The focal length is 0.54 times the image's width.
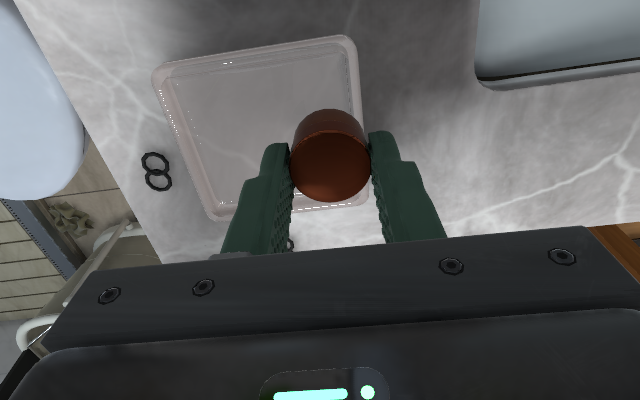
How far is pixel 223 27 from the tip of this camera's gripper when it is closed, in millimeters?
80

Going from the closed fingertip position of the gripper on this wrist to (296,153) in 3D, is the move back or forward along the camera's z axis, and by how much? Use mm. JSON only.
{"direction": "back", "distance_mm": 18}

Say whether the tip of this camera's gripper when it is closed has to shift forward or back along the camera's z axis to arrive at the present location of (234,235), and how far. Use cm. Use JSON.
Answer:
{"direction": "back", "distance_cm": 5.5}

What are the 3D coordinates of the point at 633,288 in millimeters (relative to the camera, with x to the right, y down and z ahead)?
(53, 15, 61)

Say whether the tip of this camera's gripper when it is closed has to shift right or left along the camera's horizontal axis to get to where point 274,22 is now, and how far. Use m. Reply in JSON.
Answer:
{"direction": "left", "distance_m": 0.026}

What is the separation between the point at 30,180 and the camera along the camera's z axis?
2.256 ft

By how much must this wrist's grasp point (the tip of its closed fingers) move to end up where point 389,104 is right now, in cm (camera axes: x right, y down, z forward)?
(3.3, -3.1, 2.8)

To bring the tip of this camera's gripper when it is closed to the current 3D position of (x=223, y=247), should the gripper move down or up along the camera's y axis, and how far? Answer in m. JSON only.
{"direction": "down", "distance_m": 0.034}

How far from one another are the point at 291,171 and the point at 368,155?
3.3 centimetres

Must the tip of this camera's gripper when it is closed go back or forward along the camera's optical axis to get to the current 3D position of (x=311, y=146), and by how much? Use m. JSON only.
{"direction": "back", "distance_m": 0.020}

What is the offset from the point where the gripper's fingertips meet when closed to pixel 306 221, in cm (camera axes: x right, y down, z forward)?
(-1.4, 3.4, 7.5)

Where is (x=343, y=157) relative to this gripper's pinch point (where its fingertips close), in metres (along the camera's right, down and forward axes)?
(0.005, 0.002, -0.017)

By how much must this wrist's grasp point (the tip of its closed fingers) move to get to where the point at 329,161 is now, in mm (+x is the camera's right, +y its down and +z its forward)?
(-1, 4, -16)

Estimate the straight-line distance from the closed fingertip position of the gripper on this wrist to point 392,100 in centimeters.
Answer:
5.5

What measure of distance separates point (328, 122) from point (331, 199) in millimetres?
34

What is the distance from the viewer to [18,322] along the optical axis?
1625 millimetres

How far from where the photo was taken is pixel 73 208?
1.293 metres

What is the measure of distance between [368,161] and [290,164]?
3.2 cm

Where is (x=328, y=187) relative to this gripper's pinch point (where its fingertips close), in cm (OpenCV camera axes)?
(-0.1, 1.4, -0.8)

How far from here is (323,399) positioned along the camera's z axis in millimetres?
51
